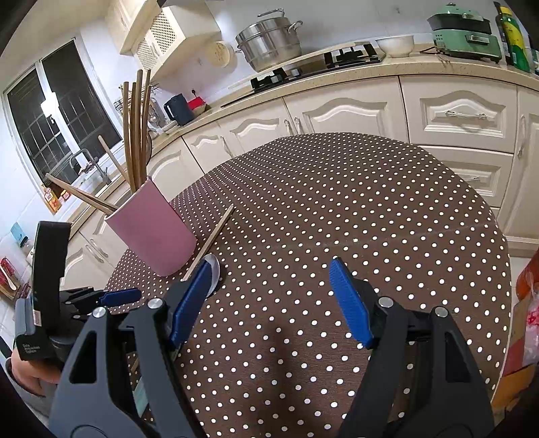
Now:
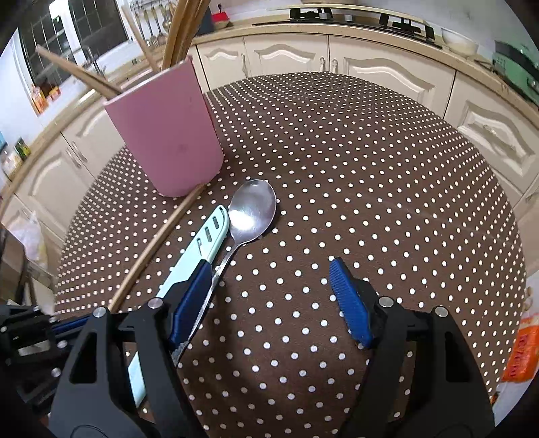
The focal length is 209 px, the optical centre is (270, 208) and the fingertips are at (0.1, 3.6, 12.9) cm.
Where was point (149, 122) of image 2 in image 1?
[136, 229]
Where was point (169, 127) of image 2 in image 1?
[149, 229]
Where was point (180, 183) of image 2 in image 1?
[167, 265]
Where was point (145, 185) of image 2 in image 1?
[148, 270]
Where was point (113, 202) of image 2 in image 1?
[128, 285]
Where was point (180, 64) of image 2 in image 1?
[142, 186]
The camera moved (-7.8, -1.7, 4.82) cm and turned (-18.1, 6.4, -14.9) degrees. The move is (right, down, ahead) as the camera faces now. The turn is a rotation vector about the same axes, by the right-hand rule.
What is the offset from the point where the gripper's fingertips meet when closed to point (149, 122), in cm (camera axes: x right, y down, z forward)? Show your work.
In image 1: (136, 229)
Lens distortion: too large to triangulate
Depth ≈ 11.8 cm
Right of the camera ≈ -8.4 cm
Down from the camera ≈ -6.0 cm
Offset = (right, down, depth) - fingertips = (-8.4, -6.0, 11.8) - (0.1, 3.6, 12.9) = (-8.5, -9.6, -1.1) cm
Between the fingers? no
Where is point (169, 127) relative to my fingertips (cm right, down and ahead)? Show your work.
In image 1: (149, 229)
Lens distortion: too large to triangulate
Depth ≈ 12.9 cm
Right of the camera ≈ -7.2 cm
Down from the camera ≈ -5.9 cm
Offset = (right, down, depth) - fingertips = (-7.2, -5.9, 12.9) - (0.1, 3.6, 12.9) = (-7.3, -9.5, 0.0) cm
Between the fingers? no
